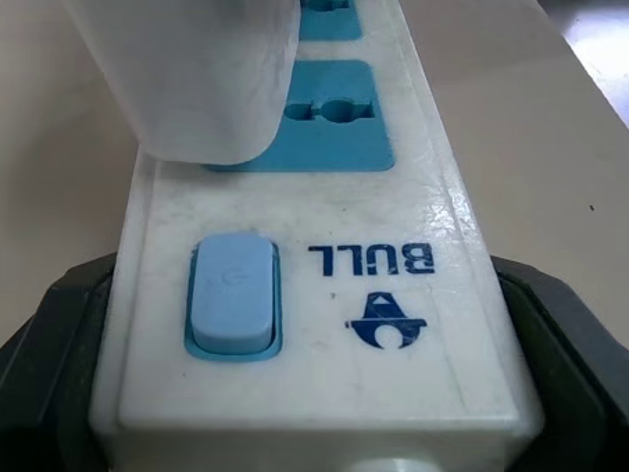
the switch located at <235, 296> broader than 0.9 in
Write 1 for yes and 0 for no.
0

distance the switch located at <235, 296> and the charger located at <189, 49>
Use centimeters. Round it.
3 cm

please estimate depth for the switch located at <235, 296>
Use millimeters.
74 mm

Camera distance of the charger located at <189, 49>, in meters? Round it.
0.06 m

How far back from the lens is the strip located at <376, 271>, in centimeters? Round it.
8 cm

